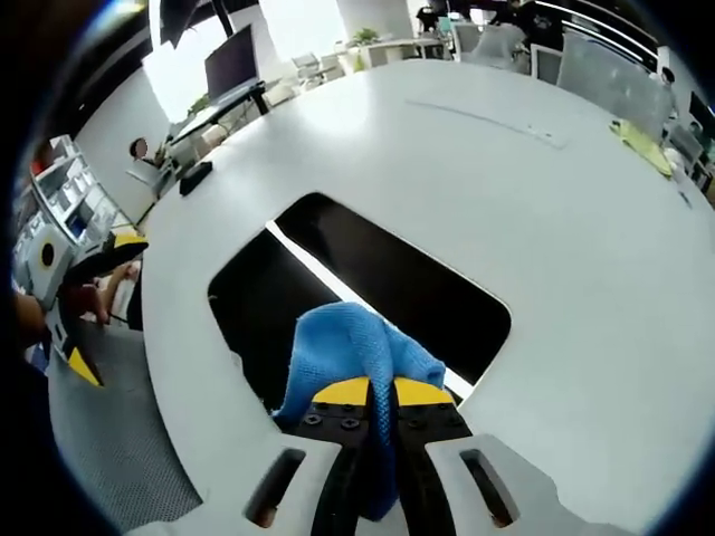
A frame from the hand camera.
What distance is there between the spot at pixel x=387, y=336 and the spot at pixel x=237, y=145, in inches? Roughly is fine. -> about 23 in
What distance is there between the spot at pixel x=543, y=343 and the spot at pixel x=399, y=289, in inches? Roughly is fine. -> about 4 in
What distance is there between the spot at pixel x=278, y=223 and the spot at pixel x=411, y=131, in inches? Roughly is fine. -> about 9 in
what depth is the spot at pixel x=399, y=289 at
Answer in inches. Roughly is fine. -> about 6 in
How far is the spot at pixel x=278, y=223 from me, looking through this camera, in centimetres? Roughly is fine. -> about 22 cm
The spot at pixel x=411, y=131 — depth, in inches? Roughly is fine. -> about 11 in
